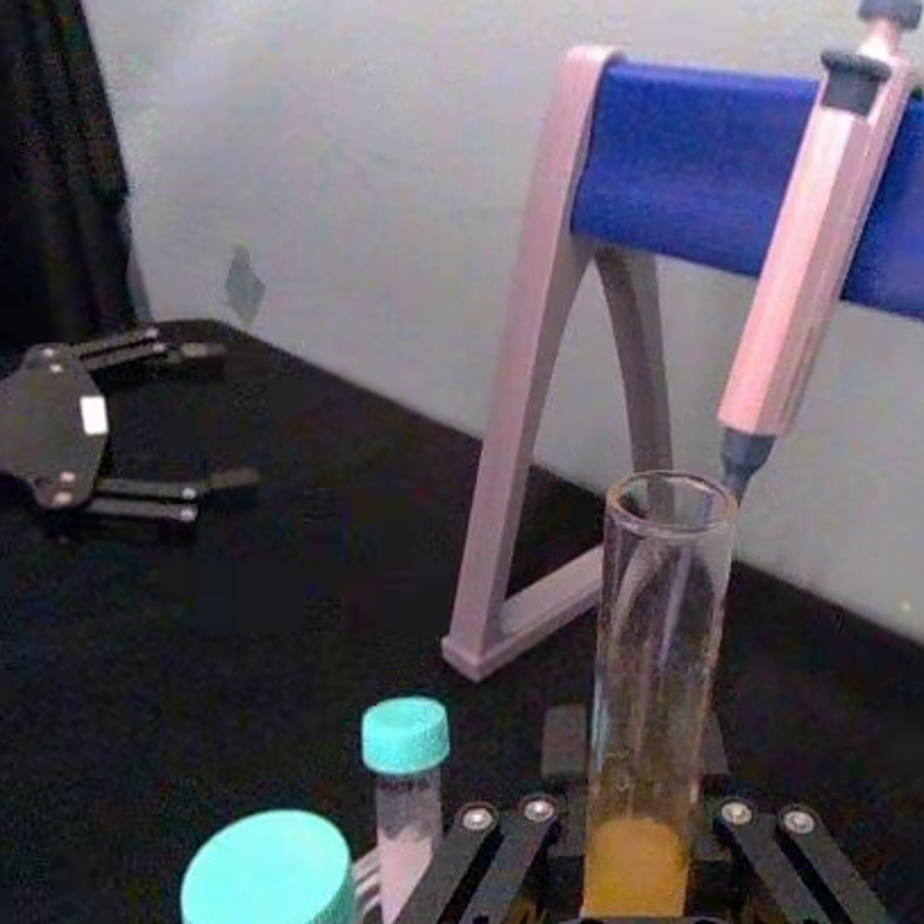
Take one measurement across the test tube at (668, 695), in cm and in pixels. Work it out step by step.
Actual size ≈ 1.6 cm
Edge pixels: (596, 691), (709, 698)
Apparent size = √((709 - 596)² + (698 - 691)²) = 113 px
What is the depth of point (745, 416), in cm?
28.9
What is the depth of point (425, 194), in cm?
60.7
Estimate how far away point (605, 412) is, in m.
0.56
